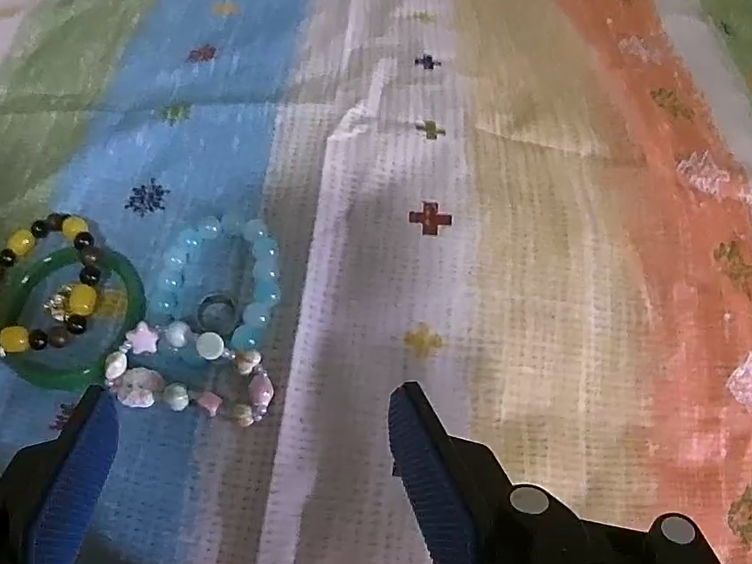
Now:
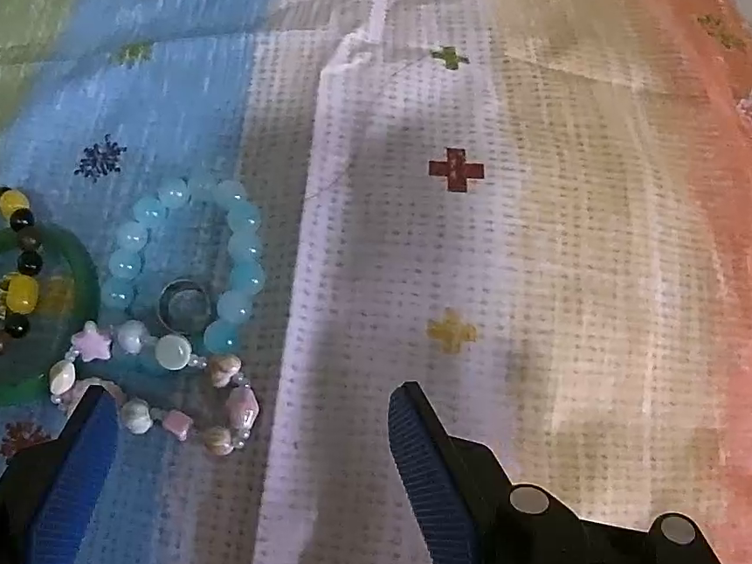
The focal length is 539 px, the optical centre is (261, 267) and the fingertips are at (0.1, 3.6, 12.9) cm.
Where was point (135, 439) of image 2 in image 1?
[174, 415]
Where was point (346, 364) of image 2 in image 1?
[341, 361]
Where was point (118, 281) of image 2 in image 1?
[163, 293]
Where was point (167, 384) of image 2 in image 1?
[199, 374]
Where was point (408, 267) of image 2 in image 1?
[391, 291]
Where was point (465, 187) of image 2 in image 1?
[436, 232]
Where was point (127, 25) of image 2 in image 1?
[167, 87]
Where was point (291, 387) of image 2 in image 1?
[299, 377]
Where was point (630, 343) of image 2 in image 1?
[565, 354]
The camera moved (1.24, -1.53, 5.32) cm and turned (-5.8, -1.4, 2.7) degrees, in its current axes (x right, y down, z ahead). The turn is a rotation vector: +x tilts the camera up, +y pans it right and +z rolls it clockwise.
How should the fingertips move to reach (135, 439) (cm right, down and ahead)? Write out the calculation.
In image 1: (174, 415)
Lens distortion: small
Corrected for the turn = (174, 415) rotated by (5.8, 1.4, -2.7) degrees = (195, 361)
Parallax in y = 361 - 439 = -78 px
Pixels from centre = 361 - 267 = 94 px
Depth = (focal length * move down - pixels from centre * move ahead) / parallax = (539 * (-1.53) - 94 * 5.32) / (-78) = (-824.67 - 500.08) / (-78) = -1324.75 / (-78) = 17.0 cm
Right of the camera ≈ -4.2 cm
Down from the camera ≈ 5.7 cm
Offset = (right, down, depth) - fingertips = (-4.2, 5.7, 17.0) - (0.1, 3.6, 12.9) = (-4.3, 2.1, 4.1) cm
Would the fingertips close on that exact spot? no
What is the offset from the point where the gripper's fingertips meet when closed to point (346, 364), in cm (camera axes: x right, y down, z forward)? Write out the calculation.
In image 1: (341, 361)
Lens distortion: small
Corrected for the turn = (341, 361) rotated by (5.8, 1.4, -2.7) degrees = (357, 302)
Parallax in y = 302 - 364 = -62 px
Pixels from centre = 302 - 267 = 35 px
Depth = (focal length * move down - pixels from centre * move ahead) / parallax = (539 * (-1.53) - 35 * 5.32) / (-62) = (-824.67 - 186.2) / (-62) = -1010.87 / (-62) = 16.3 cm
Right of the camera = (x - centre x) * depth / focal length = (346 - 261) * 16.3 / 539 = 2.6 cm
Down from the camera = (y - centre y) * depth / focal length = (364 - 267) * 16.3 / 539 = 2.9 cm
Offset = (right, down, depth) - fingertips = (2.6, 2.9, 16.3) - (0.1, 3.6, 12.9) = (2.5, -0.7, 3.4) cm
Would the fingertips close on that exact spot? no
